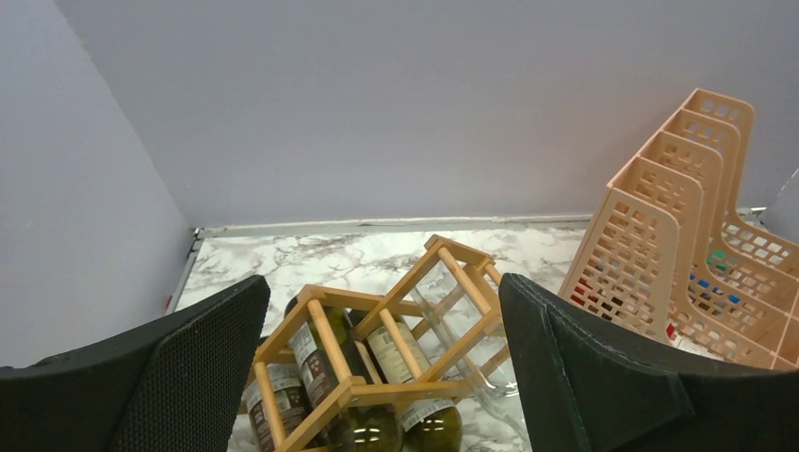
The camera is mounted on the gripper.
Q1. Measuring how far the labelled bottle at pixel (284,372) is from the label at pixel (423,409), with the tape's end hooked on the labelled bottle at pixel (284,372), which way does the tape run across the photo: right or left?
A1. right

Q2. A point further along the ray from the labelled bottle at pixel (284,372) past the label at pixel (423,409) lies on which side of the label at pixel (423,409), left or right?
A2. right

